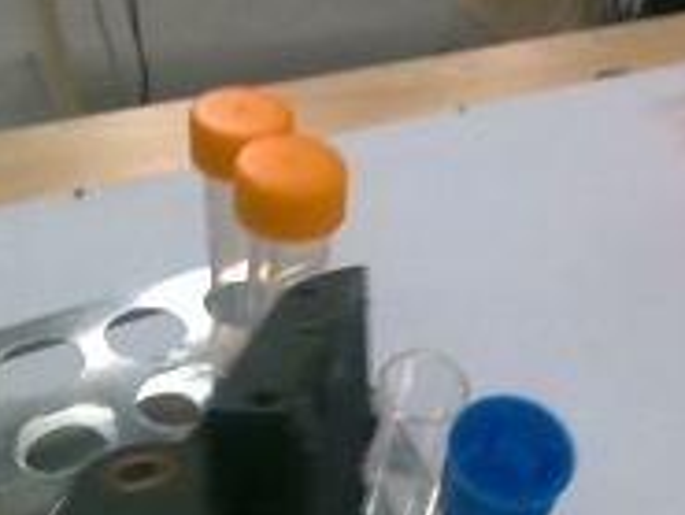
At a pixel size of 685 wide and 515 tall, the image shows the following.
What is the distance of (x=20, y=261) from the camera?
33.5 centimetres

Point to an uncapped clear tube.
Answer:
(405, 431)

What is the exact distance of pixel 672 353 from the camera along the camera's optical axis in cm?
29.3

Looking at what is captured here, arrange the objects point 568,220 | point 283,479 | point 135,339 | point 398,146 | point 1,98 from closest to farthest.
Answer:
point 283,479 → point 135,339 → point 568,220 → point 398,146 → point 1,98

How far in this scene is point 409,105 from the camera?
48.8 cm

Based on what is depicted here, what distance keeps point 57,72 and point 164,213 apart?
134.8 centimetres

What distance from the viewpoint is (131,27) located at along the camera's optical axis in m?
1.568

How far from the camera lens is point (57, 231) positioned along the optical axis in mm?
351

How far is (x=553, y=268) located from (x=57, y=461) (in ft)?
0.739

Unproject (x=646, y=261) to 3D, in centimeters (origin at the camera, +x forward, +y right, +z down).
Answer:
(33.9, 13.4, 0.1)

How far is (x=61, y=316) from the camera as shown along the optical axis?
199 millimetres

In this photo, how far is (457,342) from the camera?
298mm

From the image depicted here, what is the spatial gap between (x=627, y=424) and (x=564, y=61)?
13.61 inches

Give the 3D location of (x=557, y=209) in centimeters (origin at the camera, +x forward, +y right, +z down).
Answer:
(36.9, 10.1, -2.3)

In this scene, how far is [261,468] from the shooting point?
75 mm

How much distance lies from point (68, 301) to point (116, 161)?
0.135 metres

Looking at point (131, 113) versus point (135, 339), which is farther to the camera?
point (131, 113)

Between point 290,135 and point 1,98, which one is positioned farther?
point 1,98
